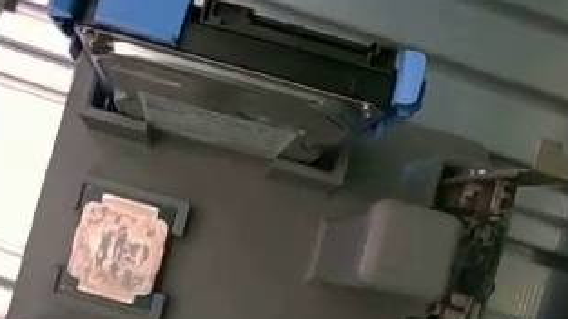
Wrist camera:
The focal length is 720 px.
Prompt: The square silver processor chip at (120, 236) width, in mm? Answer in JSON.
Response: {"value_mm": 43}

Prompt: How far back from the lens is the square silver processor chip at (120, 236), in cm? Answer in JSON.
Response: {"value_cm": 34.8}

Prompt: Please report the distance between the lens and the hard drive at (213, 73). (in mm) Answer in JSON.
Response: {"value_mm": 220}

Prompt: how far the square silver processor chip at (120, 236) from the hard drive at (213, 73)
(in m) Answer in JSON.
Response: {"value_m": 0.144}

